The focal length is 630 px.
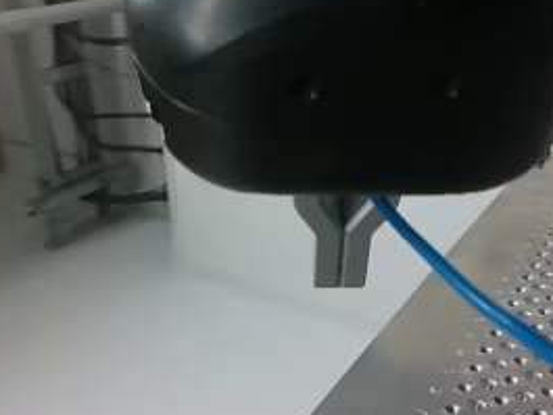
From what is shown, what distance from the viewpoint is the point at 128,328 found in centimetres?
156.3

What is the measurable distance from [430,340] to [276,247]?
122.0cm

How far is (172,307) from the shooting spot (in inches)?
64.63

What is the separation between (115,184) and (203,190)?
21.76 inches

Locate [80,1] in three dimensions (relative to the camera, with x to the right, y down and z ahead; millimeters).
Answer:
(-526, -553, 1760)

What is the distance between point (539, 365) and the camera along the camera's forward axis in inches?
14.22

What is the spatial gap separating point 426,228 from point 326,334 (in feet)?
1.24

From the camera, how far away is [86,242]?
6.531ft

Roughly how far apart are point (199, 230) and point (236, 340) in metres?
0.37

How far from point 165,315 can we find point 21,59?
2.655 feet

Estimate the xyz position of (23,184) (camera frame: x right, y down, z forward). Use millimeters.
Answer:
(-958, -85, 2451)

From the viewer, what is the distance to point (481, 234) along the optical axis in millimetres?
517

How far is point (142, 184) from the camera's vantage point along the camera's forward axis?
2112mm

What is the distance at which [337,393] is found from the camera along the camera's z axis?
344mm

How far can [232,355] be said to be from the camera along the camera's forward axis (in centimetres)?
145.3

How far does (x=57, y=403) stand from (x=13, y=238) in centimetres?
85.3

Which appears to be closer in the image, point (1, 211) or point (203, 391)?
point (203, 391)

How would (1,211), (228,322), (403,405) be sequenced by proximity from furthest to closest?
(1,211), (228,322), (403,405)

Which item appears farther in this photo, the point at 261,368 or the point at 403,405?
the point at 261,368

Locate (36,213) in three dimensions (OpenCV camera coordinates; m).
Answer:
(-0.694, 0.019, 1.863)

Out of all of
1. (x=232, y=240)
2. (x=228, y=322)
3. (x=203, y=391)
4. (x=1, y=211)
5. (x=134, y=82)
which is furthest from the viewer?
(x=1, y=211)

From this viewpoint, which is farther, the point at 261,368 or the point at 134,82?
the point at 134,82

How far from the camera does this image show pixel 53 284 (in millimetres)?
1767
